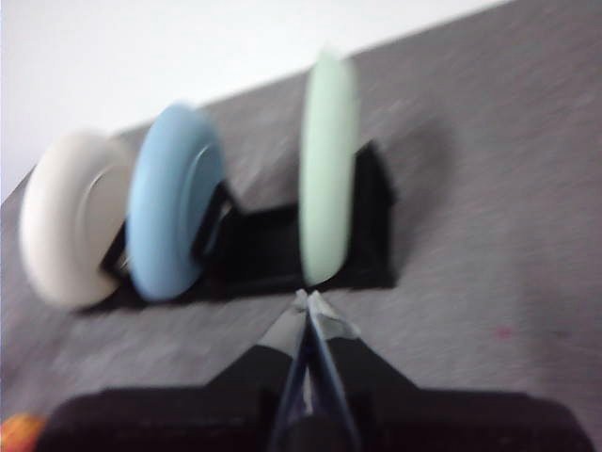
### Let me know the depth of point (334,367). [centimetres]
It's about 8.7 cm away.

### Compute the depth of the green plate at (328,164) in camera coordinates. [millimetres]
278 mm.

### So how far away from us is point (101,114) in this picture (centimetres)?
Estimated at 88.4 cm.

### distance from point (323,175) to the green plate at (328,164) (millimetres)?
About 8 mm.

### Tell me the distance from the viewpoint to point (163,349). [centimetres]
44.0 cm.

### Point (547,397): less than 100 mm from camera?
no

